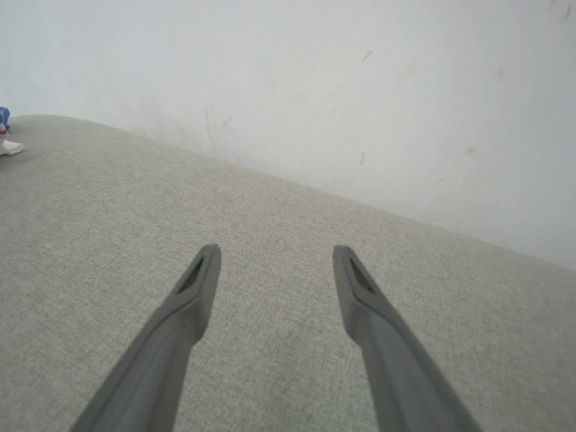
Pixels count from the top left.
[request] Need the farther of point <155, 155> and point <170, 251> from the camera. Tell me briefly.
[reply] Comparing point <155, 155> with point <170, 251>, the object at greater depth is point <155, 155>.
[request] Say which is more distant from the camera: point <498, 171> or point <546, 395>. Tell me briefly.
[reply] Given point <498, 171> and point <546, 395>, the farther one from the lens is point <498, 171>.
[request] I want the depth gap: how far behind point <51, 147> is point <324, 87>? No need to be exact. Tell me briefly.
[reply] Along the optical axis, point <324, 87> is offset behind point <51, 147> by 80 millimetres.
